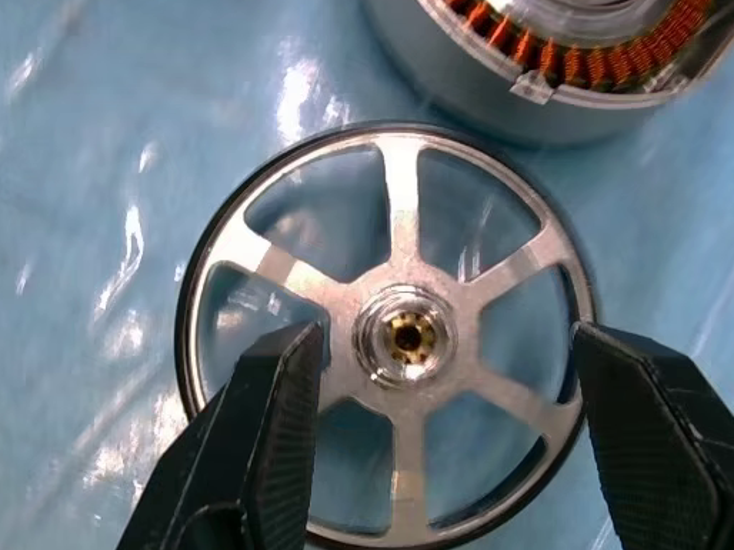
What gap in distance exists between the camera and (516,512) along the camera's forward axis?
0.340ft

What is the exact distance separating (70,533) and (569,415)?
0.354 feet

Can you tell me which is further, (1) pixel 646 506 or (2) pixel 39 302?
(2) pixel 39 302

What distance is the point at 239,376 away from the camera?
0.08 m

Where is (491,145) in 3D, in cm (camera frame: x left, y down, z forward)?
(-3.1, -3.2, 14.0)

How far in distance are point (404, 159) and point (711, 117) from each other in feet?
0.34

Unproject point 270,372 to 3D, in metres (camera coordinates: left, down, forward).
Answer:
(0.013, 0.013, 0.077)

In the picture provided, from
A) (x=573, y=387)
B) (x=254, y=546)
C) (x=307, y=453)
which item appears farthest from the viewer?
(x=573, y=387)

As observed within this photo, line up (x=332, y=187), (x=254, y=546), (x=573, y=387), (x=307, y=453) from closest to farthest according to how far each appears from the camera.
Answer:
(x=254, y=546)
(x=307, y=453)
(x=573, y=387)
(x=332, y=187)

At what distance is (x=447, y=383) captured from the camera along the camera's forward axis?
0.350 ft

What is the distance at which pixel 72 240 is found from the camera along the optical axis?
0.420 feet

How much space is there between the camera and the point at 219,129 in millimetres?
137

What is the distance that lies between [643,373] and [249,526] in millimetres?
54

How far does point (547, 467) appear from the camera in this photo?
106 mm

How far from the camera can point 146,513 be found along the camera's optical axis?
61 millimetres

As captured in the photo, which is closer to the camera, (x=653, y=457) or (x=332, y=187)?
(x=653, y=457)

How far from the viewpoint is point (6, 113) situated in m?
0.13

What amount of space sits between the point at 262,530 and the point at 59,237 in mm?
95

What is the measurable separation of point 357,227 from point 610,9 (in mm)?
74

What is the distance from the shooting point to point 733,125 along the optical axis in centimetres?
16.0

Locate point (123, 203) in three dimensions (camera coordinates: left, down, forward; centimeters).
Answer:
(5.6, -1.6, 13.1)

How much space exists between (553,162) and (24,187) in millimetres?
126

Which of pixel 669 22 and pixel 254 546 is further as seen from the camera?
pixel 669 22
